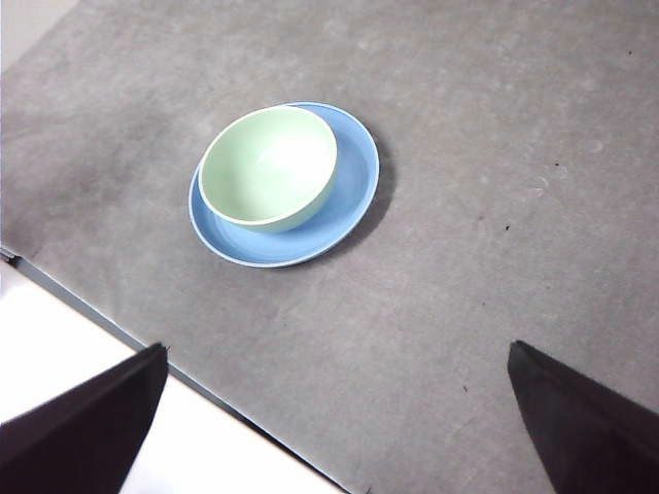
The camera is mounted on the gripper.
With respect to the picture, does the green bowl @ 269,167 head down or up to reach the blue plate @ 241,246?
Down.
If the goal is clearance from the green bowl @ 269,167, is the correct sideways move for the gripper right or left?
Right.
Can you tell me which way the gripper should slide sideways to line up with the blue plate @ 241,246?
Left.
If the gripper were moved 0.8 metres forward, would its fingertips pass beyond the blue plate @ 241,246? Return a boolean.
True
